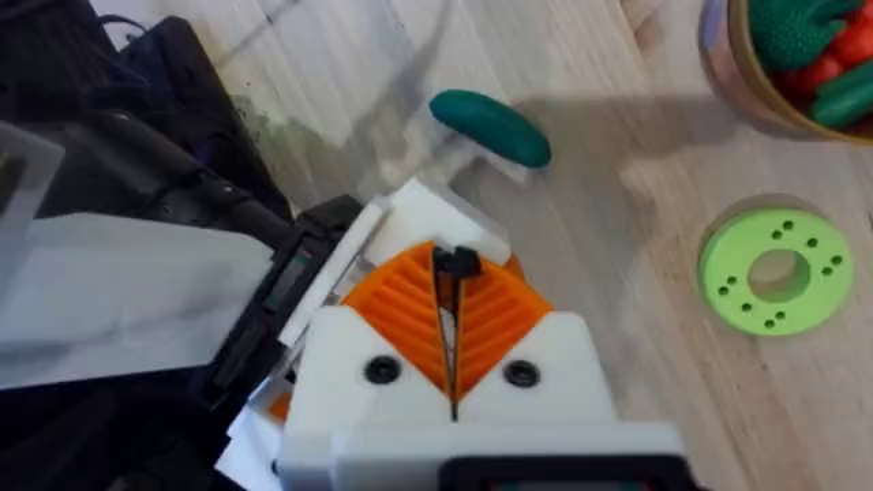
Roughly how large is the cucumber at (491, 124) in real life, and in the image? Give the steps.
Physical size ≈ 8.8 cm
Opposite edges: (439, 94), (550, 158)
Apparent size = sqrt((550 - 439)^2 + (158 - 94)^2) = 128 px
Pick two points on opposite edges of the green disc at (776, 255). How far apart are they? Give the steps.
Physical size ≈ 8.6 cm
Opposite edges: (776, 209), (776, 334)
Apparent size = 334 - 209 = 125 px
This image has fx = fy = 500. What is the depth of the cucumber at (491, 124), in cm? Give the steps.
Depth = focal length * physical size / apparent size = 500 * 8.8 / 128 = 34.4 cm
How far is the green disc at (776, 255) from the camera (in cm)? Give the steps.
Depth = focal length * physical size / apparent size = 500 * 8.6 / 125 = 34.4 cm
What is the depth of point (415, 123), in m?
0.372
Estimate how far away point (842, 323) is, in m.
0.346
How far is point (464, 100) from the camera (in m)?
0.337
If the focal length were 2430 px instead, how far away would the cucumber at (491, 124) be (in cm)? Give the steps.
Depth = focal length * physical size / apparent size = 2430 * 8.8 / 128 = 167.1 cm
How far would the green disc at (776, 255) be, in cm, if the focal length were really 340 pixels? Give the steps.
Depth = focal length * physical size / apparent size = 340 * 8.6 / 125 = 23.4 cm
